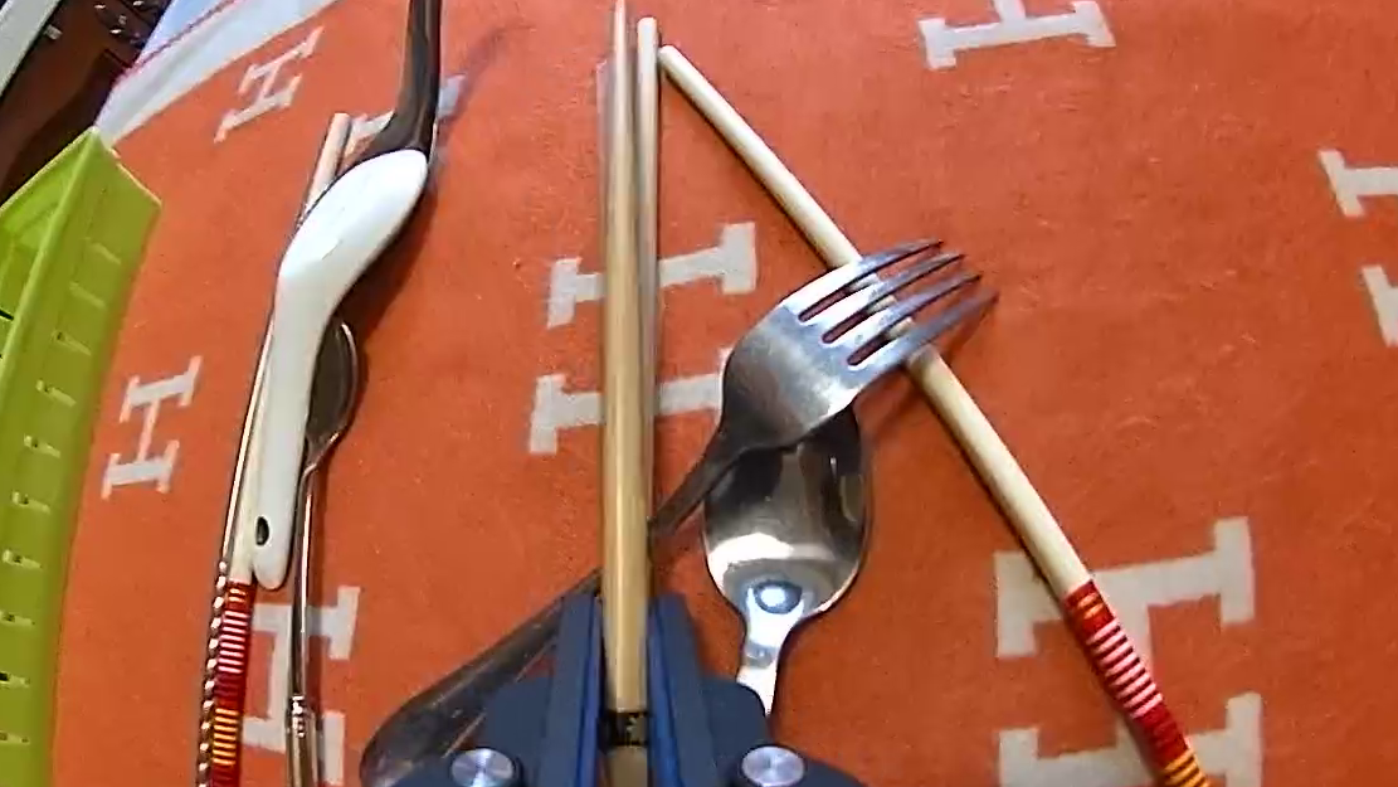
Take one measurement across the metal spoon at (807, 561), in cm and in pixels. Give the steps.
True size ≈ 2.5 cm
Opposite edges: (717, 585), (864, 547)
Size in the image = √((864 - 717)² + (585 - 547)²) = 152 px
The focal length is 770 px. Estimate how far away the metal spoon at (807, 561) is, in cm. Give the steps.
Depth = focal length × true size / size in the image = 770 × 2.5 / 152 = 12.7 cm
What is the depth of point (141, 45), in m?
0.522
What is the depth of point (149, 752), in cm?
17.3
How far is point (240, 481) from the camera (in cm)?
18.6
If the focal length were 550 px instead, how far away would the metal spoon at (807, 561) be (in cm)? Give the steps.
Depth = focal length × true size / size in the image = 550 × 2.5 / 152 = 9.0 cm
